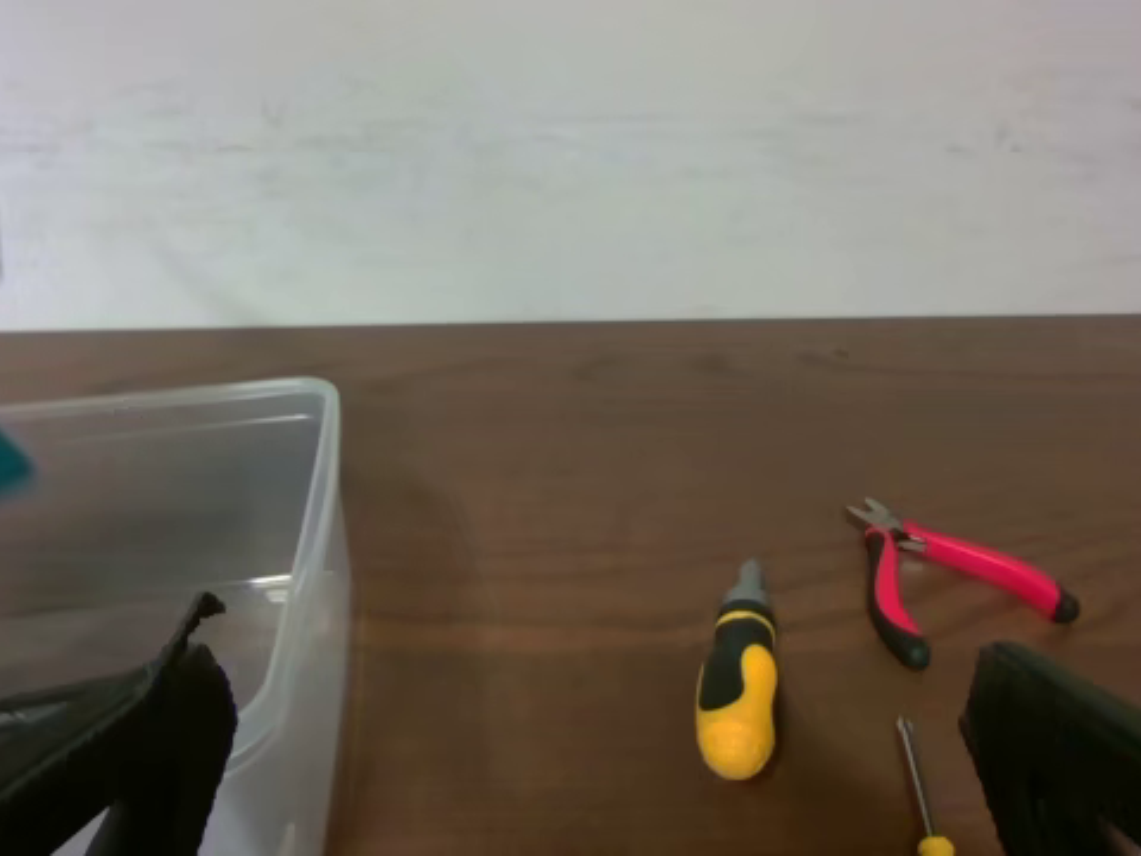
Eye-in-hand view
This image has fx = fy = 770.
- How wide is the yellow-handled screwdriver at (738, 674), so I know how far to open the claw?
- 3 cm
